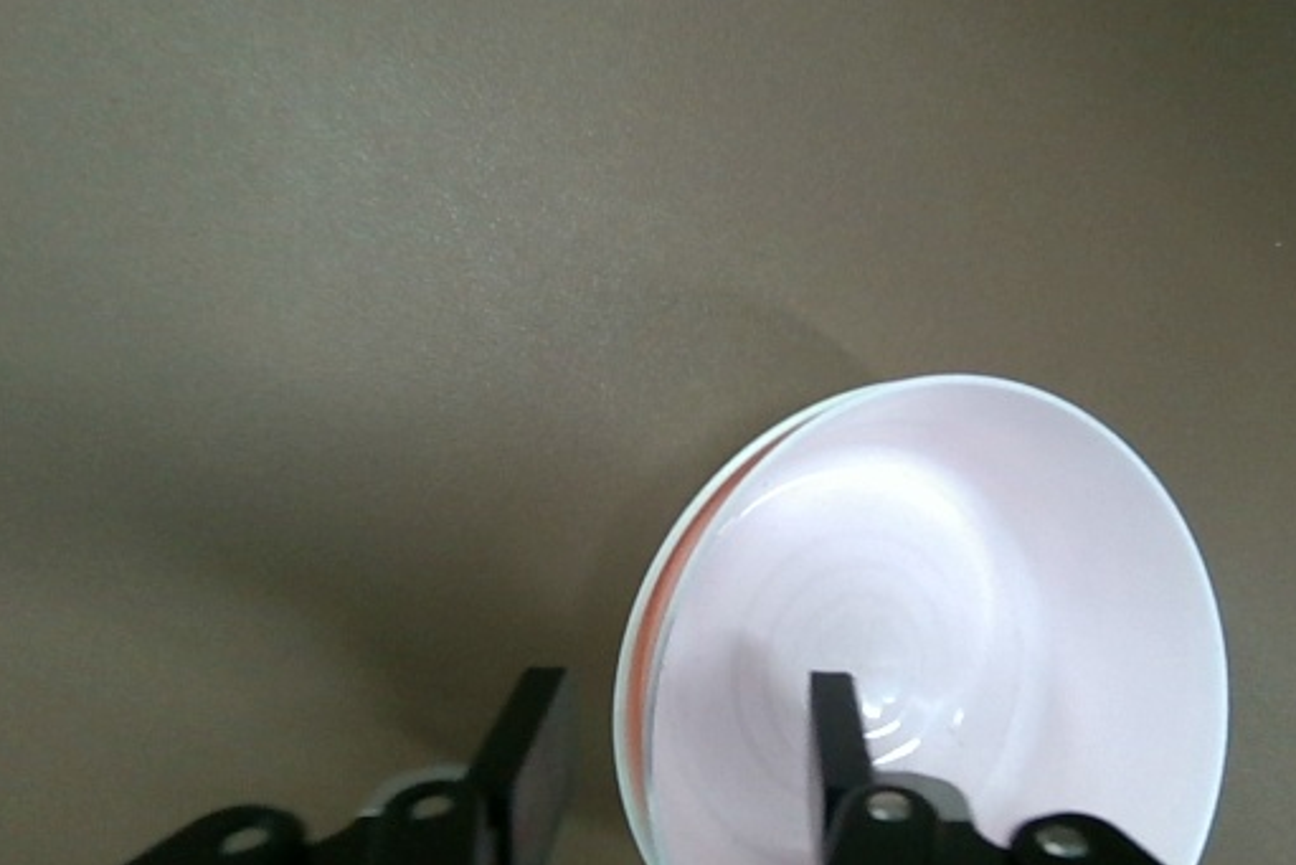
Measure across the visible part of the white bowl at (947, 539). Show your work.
Actual size ≈ 12.0 cm
Opposite edges: (616, 702), (1210, 598)
Size in pixels = √((1210 - 616)² + (702 - 598)²) = 603 px
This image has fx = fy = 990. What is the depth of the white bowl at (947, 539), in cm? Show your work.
Depth = focal length × actual size / size in pixels = 990 × 12.0 / 603 = 19.7 cm
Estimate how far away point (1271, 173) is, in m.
0.255
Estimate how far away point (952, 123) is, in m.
0.235
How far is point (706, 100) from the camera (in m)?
0.221
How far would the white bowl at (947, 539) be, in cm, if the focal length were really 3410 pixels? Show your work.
Depth = focal length × actual size / size in pixels = 3410 × 12.0 / 603 = 67.9 cm
